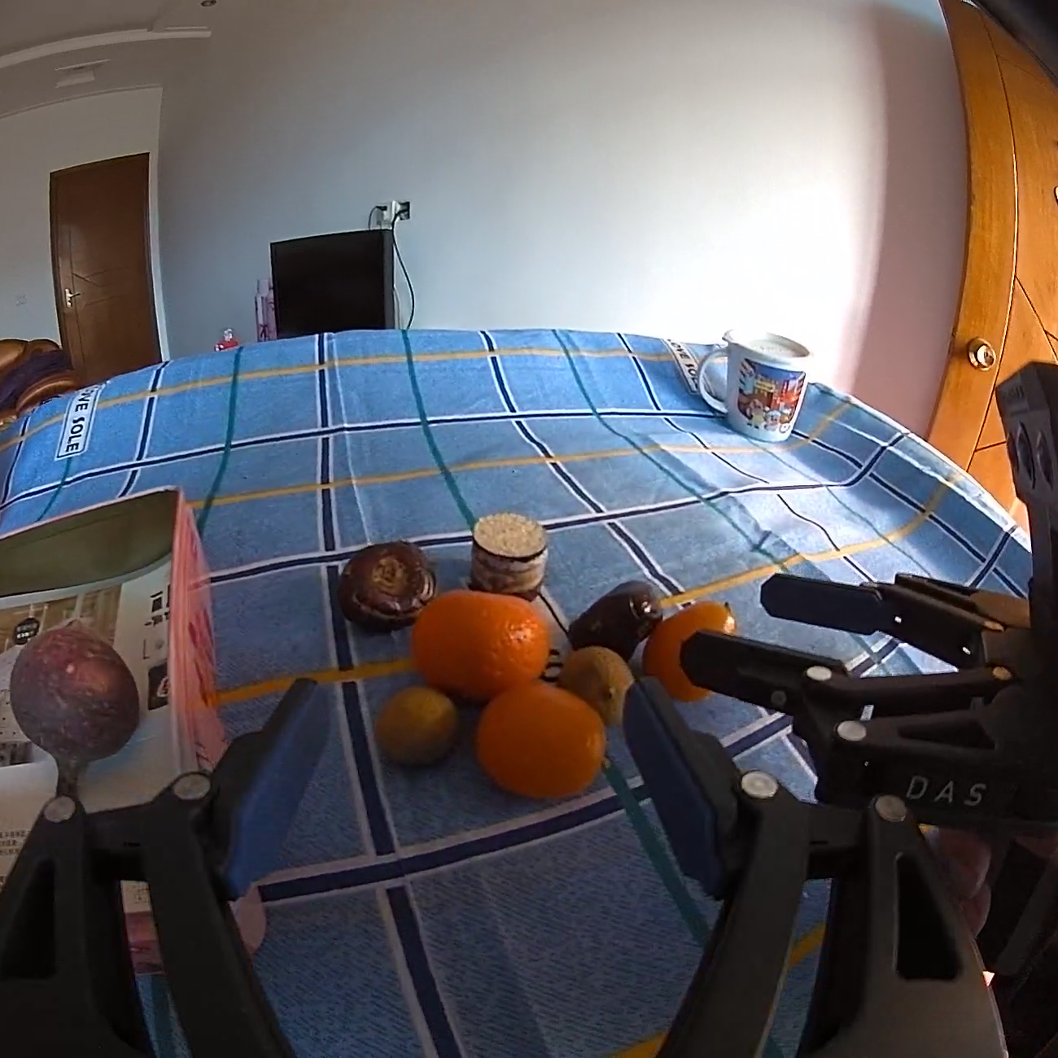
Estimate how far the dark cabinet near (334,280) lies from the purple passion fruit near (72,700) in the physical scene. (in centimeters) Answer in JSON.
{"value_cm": 180.9}

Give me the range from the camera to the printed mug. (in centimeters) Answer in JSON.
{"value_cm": 39.1}

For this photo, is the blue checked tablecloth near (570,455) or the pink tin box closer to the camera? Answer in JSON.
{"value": "pink tin box"}

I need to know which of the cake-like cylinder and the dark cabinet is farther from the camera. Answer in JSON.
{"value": "dark cabinet"}

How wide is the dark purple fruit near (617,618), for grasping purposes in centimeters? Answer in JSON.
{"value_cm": 2.3}

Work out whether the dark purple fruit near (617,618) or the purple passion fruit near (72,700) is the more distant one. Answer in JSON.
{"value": "dark purple fruit"}

